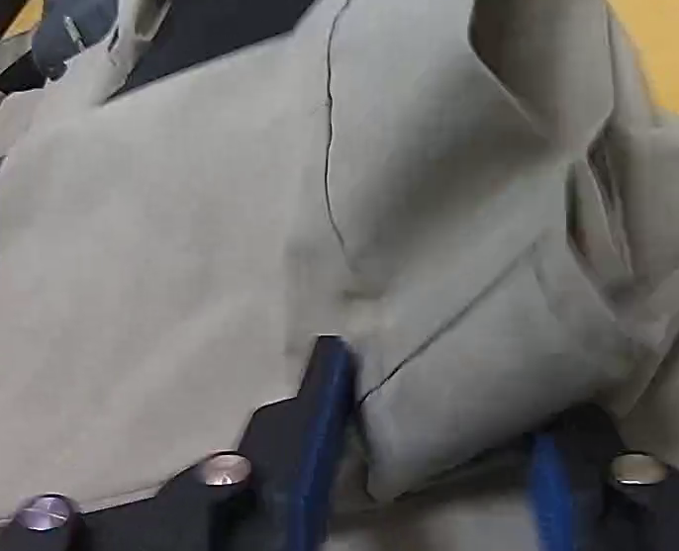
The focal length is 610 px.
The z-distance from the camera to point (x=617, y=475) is 0.07 metres.
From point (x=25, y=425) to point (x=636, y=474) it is 0.19 metres.
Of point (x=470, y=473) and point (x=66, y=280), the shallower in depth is point (x=470, y=473).
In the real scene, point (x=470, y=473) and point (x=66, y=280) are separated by 0.16 metres, point to point.
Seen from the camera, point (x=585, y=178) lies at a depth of 0.09 metres.
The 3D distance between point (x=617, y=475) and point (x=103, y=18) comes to 0.38 metres.
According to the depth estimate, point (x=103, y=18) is 0.34 metres from the camera.
